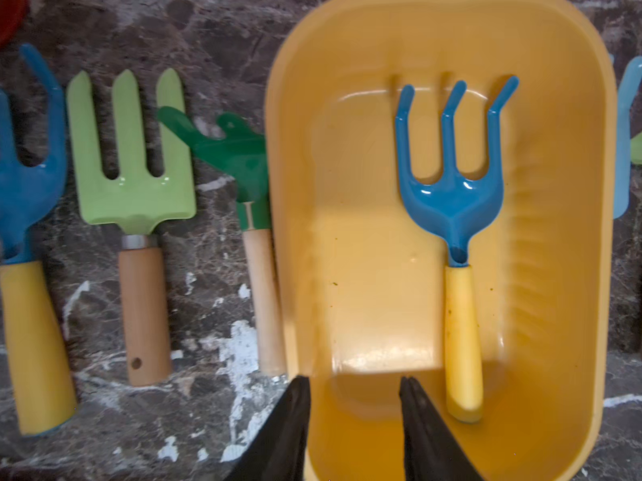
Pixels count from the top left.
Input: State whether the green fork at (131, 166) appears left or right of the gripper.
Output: left
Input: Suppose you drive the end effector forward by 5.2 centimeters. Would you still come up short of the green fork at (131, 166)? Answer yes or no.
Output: yes
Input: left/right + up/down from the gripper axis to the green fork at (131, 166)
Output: 14.1 centimeters left, then 5.0 centimeters up
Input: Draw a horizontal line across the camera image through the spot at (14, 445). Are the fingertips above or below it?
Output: above
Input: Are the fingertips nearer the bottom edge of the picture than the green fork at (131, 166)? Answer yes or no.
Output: yes
